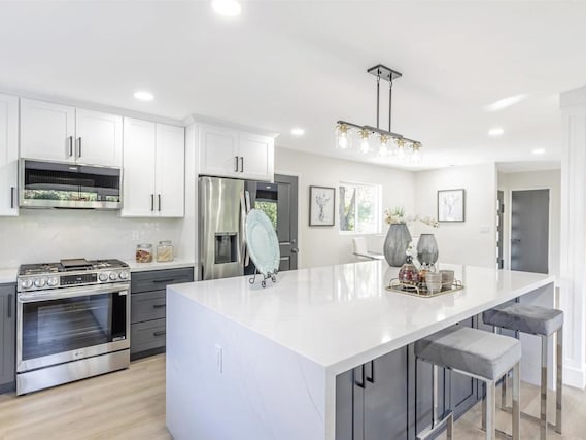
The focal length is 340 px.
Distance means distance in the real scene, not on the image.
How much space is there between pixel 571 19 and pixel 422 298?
63.6 inches

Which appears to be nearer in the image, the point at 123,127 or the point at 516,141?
the point at 123,127

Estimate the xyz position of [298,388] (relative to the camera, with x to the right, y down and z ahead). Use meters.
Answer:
(0.02, 0.51, 1.04)

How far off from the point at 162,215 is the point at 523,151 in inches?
204

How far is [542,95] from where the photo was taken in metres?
2.79

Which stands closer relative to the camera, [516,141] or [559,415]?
[559,415]

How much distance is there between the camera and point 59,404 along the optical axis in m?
2.45

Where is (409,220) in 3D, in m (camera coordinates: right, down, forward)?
(0.87, 0.00, 2.57)

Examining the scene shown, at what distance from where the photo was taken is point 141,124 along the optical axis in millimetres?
3412

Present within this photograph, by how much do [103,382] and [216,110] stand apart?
2533 millimetres

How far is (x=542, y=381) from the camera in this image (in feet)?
6.71

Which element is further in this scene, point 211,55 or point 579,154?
point 579,154

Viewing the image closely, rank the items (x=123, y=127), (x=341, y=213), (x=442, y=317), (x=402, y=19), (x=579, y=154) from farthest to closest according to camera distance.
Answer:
(x=341, y=213), (x=123, y=127), (x=579, y=154), (x=402, y=19), (x=442, y=317)

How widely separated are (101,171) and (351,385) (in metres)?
2.84

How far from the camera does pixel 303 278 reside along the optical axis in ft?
7.55

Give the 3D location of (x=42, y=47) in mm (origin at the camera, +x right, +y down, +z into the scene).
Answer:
(-1513, -1040, 2103)

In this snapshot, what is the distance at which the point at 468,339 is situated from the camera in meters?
1.60

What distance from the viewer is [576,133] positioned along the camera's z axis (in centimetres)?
262

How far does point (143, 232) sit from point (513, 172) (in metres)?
7.38

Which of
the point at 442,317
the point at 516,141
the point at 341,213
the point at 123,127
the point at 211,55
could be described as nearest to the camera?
the point at 442,317

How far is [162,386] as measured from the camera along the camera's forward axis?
269 centimetres

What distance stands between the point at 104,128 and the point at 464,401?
3.65 meters

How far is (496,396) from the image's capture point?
2476 mm
